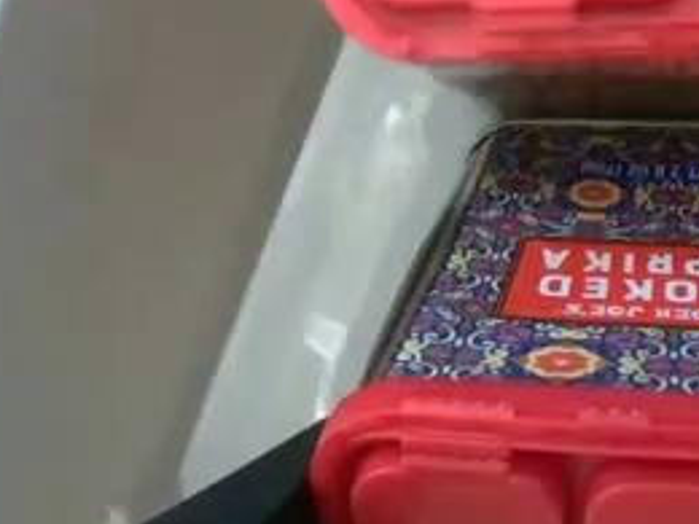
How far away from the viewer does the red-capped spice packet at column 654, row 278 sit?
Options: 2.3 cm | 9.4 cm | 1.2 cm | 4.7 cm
9.4 cm
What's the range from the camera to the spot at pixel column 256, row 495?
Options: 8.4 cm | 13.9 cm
8.4 cm
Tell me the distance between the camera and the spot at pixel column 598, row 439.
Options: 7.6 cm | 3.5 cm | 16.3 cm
7.6 cm
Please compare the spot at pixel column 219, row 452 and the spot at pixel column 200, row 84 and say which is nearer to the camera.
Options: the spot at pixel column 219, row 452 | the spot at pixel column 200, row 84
the spot at pixel column 200, row 84
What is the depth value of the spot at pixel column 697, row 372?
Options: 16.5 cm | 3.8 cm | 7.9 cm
7.9 cm
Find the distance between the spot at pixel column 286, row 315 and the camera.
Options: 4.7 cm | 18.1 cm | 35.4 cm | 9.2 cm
18.1 cm
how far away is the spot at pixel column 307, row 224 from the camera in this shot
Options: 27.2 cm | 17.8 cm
17.8 cm
